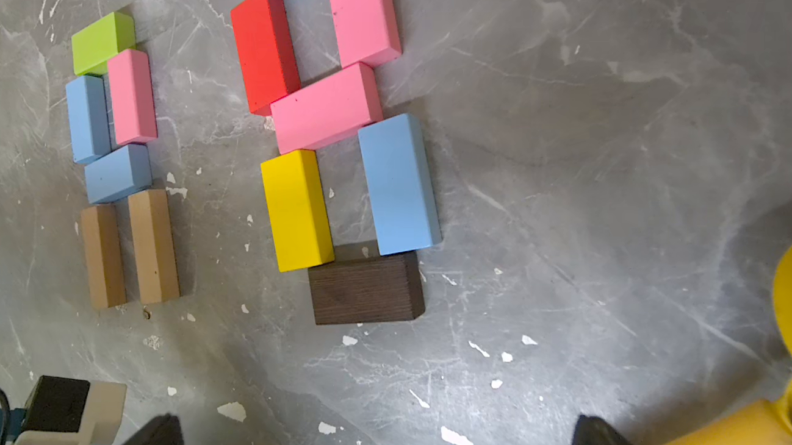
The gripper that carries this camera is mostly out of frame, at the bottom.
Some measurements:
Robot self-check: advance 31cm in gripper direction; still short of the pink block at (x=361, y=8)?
no

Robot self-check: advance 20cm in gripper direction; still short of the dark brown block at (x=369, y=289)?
no

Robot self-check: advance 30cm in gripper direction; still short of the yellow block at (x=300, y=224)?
no

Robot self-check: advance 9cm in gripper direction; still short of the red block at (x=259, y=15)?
yes

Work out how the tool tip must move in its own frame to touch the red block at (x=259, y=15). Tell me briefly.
Move 6.3cm to the left, 7.3cm up and 19.0cm forward.

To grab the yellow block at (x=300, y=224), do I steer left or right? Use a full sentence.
Relative to the end effector, the yellow block at (x=300, y=224) falls on the left.

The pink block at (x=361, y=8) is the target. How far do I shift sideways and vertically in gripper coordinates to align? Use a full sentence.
It's 0.5cm to the left and 7.8cm up in the gripper's frame.

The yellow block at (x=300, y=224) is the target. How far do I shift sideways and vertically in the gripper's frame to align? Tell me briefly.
Shift 3.8cm to the left and 2.2cm down.

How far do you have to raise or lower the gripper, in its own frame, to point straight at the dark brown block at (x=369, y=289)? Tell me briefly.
Move the gripper 4.0cm down.

